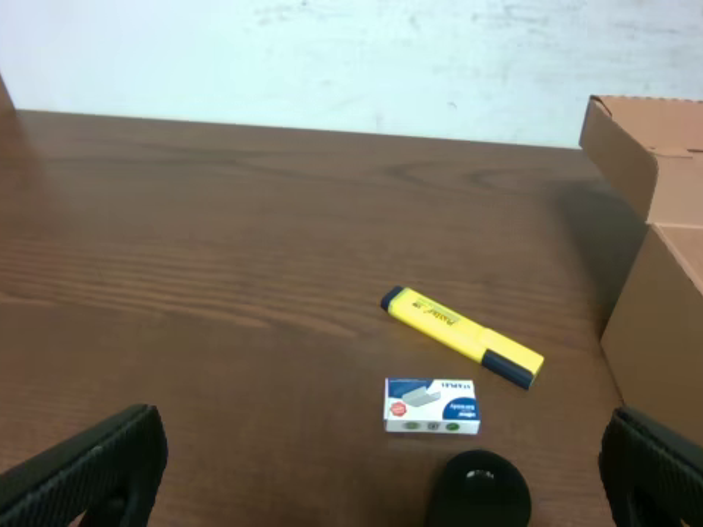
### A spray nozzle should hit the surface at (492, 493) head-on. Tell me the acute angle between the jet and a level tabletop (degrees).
approx. 83 degrees

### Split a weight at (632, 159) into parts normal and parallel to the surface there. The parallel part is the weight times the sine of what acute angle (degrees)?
approx. 86 degrees

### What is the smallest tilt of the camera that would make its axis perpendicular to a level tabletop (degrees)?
approx. 52 degrees

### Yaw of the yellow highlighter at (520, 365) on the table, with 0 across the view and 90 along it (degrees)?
approx. 40 degrees

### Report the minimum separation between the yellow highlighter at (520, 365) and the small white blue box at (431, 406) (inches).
approx. 1.0 inches

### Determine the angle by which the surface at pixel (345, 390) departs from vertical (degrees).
approx. 90 degrees

